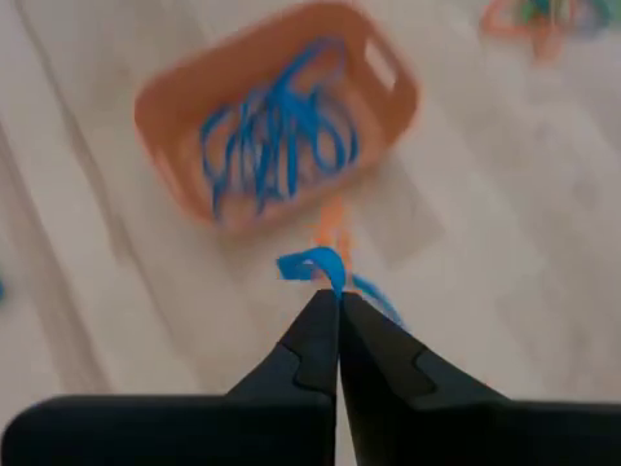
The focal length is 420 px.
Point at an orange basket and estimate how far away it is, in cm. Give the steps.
Position in the image: (212, 82)
Edges: (162, 178), (397, 54)
Size in pixels = sqrt((397 - 162)^2 + (178 - 54)^2) = 266 px
True size ≈ 15.7 cm
Depth = focal length * true size / size in pixels = 420 * 15.7 / 266 = 24.8 cm
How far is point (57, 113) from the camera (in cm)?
30.0
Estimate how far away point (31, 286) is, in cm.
26.8
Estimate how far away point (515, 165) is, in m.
0.295
